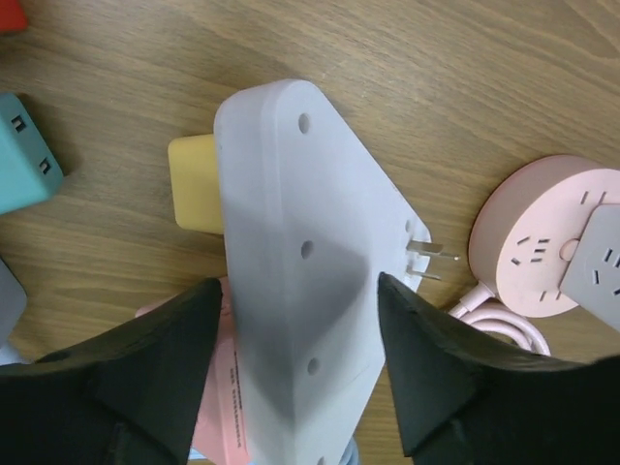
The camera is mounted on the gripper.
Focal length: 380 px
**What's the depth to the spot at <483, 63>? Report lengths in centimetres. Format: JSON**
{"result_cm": 19}

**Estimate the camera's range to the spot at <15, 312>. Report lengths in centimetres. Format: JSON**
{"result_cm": 18}

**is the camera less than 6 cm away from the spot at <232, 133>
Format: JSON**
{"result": false}

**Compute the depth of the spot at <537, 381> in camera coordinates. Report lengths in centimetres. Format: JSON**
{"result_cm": 4}

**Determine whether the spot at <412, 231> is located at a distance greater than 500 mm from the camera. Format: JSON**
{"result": false}

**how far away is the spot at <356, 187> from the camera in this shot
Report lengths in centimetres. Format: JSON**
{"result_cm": 14}

